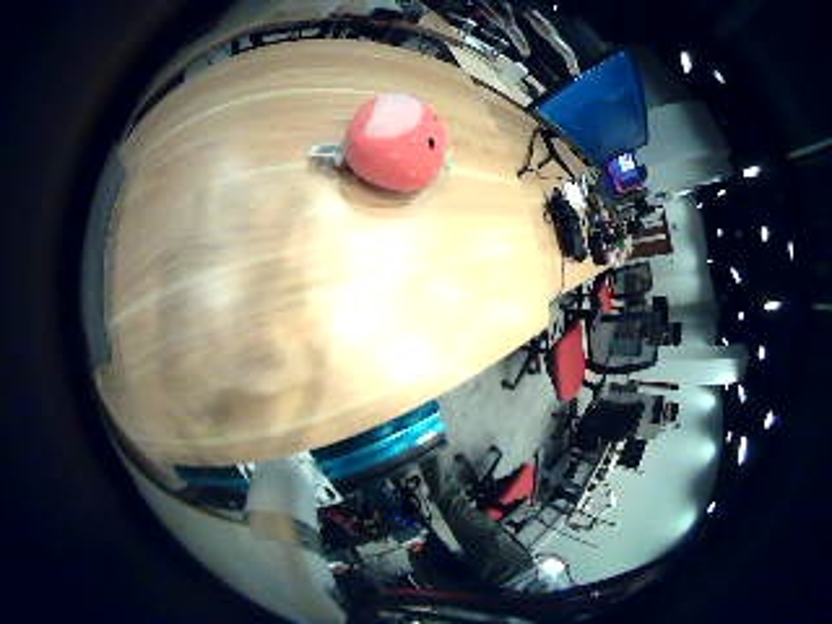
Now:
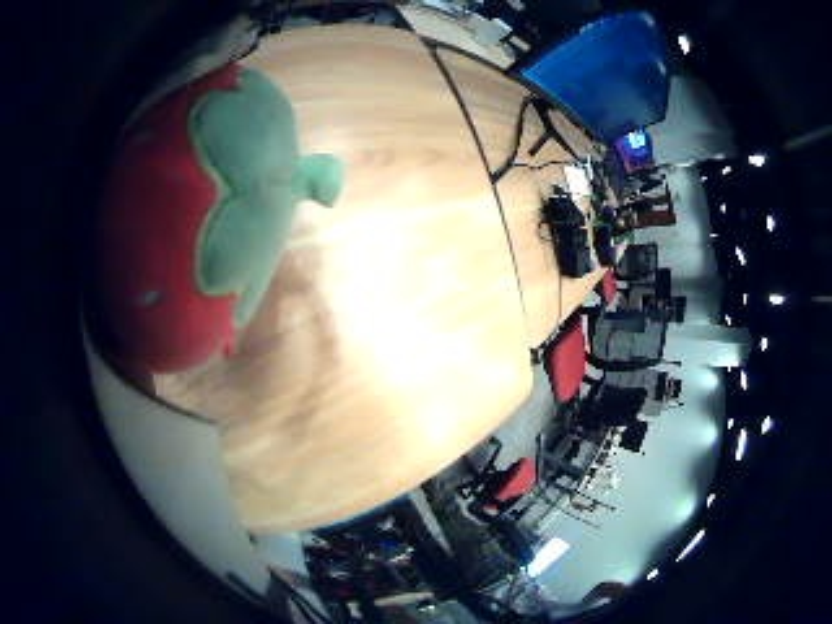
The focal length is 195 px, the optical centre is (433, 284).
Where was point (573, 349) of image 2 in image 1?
[574, 349]
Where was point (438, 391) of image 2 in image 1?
[491, 279]
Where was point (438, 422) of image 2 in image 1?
[490, 307]
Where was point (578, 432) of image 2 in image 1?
[575, 454]
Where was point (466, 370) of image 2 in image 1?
[506, 274]
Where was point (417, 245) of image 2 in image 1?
[480, 189]
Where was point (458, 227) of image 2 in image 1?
[499, 189]
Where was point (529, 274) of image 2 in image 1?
[536, 245]
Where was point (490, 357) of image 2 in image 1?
[519, 273]
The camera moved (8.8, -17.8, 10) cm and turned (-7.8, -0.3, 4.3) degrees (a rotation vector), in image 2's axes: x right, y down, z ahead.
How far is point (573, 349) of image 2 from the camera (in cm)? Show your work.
Match in image 1: (574, 349)
Lens distortion: too large to triangulate
Depth ≈ 94.9 cm
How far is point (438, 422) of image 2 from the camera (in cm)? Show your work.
Match in image 1: (490, 307)
Lens distortion: too large to triangulate
Depth ≈ 20.6 cm
